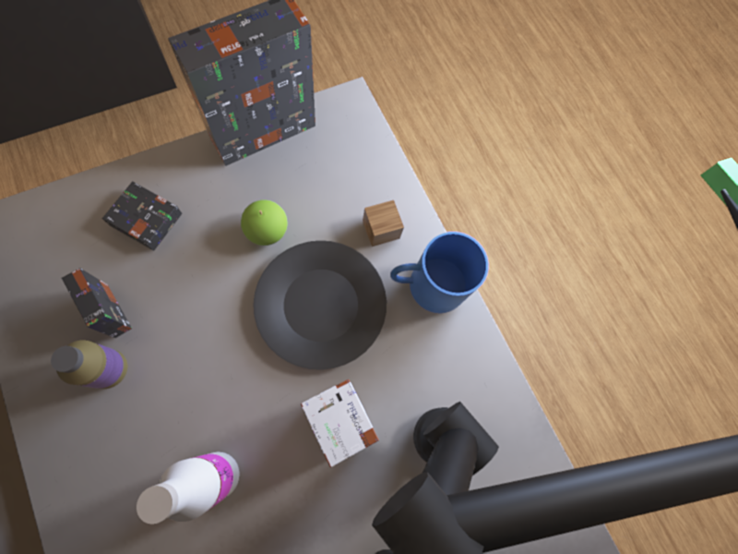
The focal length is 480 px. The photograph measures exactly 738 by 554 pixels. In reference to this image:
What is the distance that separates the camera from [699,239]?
1.551m

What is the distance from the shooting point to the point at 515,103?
1.652 meters

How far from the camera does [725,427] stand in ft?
4.520

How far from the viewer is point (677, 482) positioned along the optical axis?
0.405 meters

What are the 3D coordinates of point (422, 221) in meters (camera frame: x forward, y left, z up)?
(0.762, -0.086, 0.089)

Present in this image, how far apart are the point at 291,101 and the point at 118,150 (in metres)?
1.034

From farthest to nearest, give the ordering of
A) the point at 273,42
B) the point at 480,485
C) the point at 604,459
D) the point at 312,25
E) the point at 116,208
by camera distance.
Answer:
the point at 312,25 > the point at 604,459 > the point at 116,208 > the point at 480,485 > the point at 273,42

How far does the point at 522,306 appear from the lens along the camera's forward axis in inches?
56.62

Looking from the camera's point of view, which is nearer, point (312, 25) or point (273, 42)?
point (273, 42)

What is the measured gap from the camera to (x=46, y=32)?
121.2cm

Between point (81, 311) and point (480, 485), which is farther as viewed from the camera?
point (480, 485)

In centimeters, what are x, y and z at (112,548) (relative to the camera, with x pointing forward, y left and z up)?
(59.8, 32.2, -34.1)

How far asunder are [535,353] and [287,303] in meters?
0.943

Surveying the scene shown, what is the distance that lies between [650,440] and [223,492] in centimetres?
127.3

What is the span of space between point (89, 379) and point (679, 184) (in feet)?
5.843

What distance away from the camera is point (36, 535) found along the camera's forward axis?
2.175 ft

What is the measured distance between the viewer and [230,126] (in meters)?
0.683

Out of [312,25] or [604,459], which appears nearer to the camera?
[604,459]

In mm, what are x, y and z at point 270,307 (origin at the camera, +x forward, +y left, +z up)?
(691, 142, -45)

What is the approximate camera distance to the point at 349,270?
0.719m

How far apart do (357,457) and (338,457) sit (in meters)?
0.128

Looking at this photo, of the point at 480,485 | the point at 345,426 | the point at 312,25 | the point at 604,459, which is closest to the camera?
the point at 345,426

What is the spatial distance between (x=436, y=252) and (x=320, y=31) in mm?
1300
